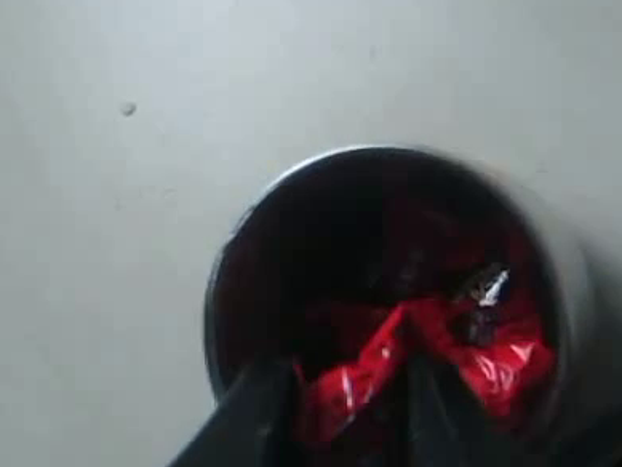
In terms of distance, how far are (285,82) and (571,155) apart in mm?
84

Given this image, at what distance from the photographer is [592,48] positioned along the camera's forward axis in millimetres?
200

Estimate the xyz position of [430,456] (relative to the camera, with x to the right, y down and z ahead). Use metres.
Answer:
(0.013, 0.024, 0.085)

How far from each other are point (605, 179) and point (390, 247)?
6.2 cm

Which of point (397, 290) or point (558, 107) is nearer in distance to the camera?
point (397, 290)

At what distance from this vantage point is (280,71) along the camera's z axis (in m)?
0.231

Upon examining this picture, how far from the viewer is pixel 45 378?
0.255 m

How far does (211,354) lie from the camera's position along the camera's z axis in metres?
0.147

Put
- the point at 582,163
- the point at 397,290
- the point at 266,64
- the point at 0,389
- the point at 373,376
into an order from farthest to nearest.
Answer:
the point at 0,389
the point at 266,64
the point at 582,163
the point at 397,290
the point at 373,376

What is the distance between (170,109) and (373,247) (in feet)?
0.316

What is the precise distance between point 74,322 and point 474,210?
0.143 meters

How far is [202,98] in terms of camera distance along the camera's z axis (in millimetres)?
240

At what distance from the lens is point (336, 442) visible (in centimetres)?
9.7

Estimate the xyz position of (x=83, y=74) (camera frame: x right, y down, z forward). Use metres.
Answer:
(-0.073, -0.051, 0.257)

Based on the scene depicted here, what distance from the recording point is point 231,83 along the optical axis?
0.237 metres

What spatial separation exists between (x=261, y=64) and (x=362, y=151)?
0.101 meters

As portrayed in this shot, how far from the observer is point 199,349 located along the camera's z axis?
236mm

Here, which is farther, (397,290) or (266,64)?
(266,64)

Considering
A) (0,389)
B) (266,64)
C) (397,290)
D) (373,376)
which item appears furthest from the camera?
(0,389)

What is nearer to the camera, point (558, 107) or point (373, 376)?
point (373, 376)

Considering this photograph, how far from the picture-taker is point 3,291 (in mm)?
263

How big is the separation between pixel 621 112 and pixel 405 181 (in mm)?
72

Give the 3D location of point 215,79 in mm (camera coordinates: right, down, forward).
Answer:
(-29, -47, 239)
